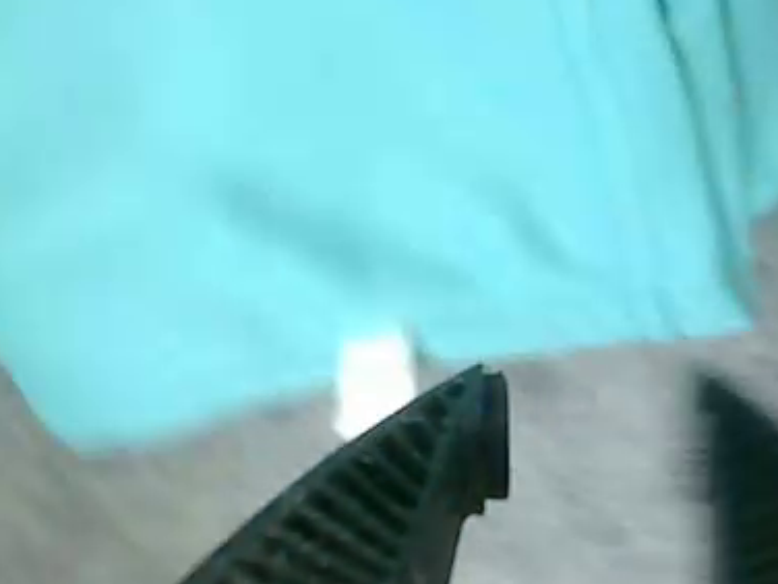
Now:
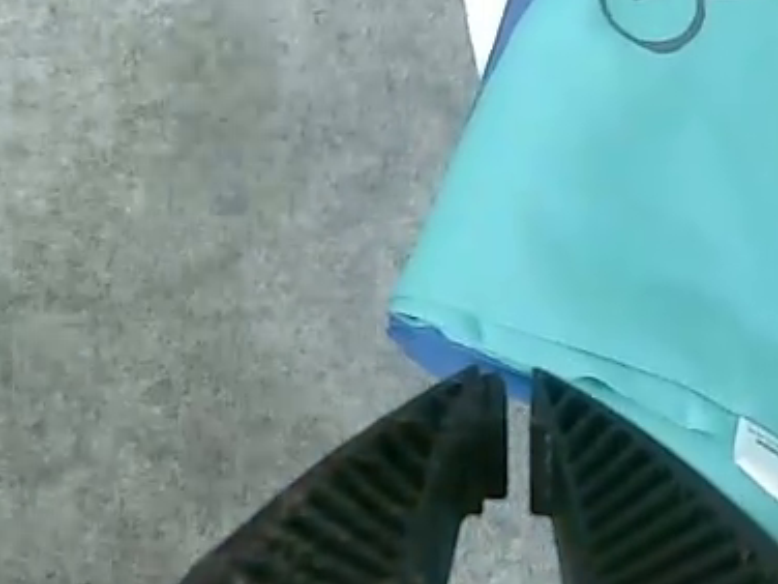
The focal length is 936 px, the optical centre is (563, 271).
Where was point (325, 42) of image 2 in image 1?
out of view
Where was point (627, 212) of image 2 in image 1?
out of view
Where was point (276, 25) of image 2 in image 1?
out of view
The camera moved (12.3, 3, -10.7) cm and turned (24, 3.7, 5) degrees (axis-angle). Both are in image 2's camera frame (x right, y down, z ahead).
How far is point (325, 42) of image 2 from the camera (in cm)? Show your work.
In image 1: out of view, so can't triangulate
Depth by eye ~ 28.4 cm
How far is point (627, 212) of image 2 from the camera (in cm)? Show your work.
In image 1: out of view, so can't triangulate
Depth by eye ~ 21.3 cm
